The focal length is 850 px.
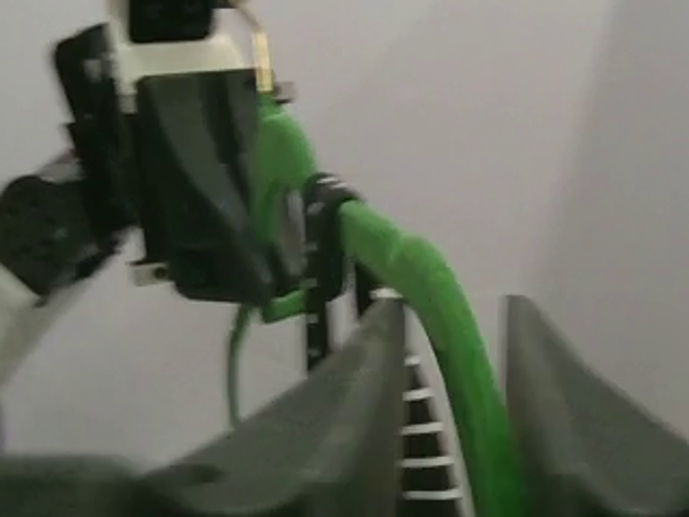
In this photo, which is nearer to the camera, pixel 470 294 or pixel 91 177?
pixel 91 177

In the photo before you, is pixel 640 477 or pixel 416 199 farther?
pixel 416 199

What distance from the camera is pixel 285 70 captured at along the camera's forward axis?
2.883ft

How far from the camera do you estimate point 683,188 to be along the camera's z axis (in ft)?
3.418

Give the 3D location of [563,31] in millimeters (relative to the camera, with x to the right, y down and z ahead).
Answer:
(254, -265, 951)

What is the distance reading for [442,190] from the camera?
0.952 metres

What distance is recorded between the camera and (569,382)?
0.099 metres

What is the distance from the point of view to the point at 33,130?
0.832m

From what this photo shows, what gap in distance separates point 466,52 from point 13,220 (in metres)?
0.570

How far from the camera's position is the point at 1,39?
809mm

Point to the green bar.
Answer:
(420,266)

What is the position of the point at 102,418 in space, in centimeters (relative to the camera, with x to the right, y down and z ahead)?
(-24.0, 16.0, 90.2)

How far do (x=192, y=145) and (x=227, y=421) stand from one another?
60.8cm

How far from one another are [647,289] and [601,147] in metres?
0.201

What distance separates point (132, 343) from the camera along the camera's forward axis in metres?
0.894

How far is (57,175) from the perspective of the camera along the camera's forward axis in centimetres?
49.0

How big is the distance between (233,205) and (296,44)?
55.4cm
